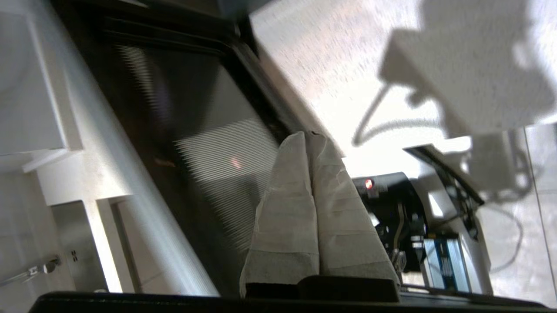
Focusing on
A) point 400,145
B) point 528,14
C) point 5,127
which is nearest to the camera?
point 528,14

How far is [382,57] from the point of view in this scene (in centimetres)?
36.1

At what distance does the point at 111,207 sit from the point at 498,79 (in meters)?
1.16

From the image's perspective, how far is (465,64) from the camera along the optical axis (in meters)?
0.32

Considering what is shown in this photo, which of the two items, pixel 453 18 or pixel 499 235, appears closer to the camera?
pixel 453 18

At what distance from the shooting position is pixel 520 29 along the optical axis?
0.933ft

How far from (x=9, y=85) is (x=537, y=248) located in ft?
5.92

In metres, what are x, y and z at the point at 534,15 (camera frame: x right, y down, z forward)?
(0.254, -0.143, 0.277)

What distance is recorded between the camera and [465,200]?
0.88m

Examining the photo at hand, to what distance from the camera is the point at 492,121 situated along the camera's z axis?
31.5 centimetres

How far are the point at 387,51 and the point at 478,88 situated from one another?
0.11 metres

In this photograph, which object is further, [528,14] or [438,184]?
[438,184]

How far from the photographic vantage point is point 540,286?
98.5 cm

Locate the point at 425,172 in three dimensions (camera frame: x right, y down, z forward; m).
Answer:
(0.436, 0.044, 0.837)

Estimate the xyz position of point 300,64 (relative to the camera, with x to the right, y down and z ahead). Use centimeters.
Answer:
(3.1, -14.4, 42.9)

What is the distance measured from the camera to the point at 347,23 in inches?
14.81

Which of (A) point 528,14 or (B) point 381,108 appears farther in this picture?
(B) point 381,108

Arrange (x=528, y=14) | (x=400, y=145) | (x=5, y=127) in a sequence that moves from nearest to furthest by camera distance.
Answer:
1. (x=528, y=14)
2. (x=400, y=145)
3. (x=5, y=127)

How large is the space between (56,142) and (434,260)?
1.28m

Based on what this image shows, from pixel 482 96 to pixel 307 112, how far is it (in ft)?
0.73

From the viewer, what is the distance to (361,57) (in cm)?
37.7

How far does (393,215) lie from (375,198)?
0.258 ft

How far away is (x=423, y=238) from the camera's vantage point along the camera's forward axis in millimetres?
905
